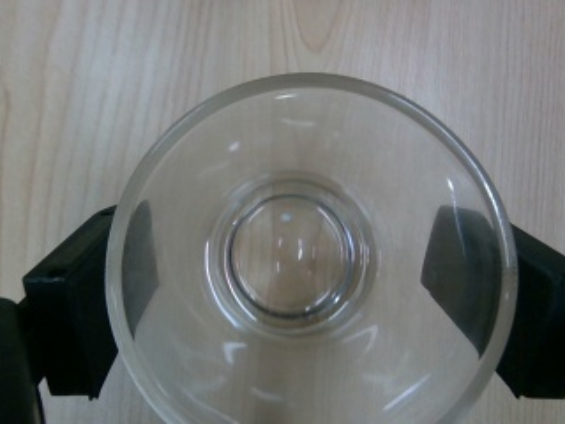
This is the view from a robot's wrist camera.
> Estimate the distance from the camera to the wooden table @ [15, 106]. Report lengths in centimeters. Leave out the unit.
15.5
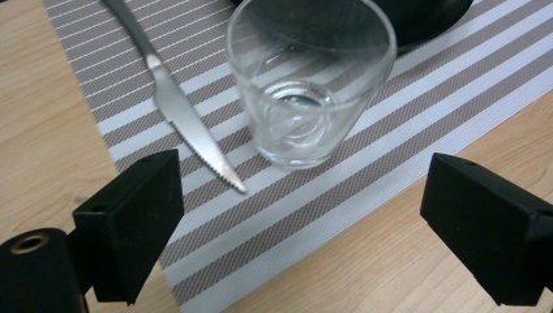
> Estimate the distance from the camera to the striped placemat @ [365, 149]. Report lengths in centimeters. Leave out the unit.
19.4
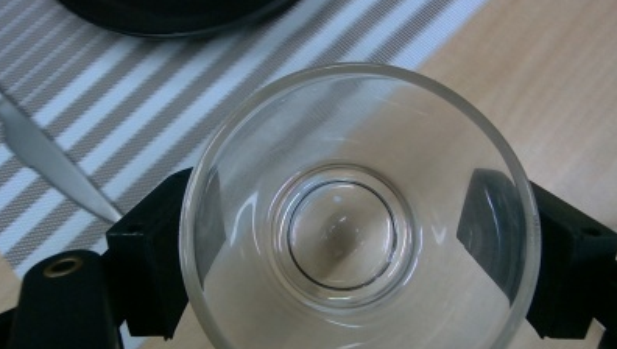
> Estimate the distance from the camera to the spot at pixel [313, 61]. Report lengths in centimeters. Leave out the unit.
20.5
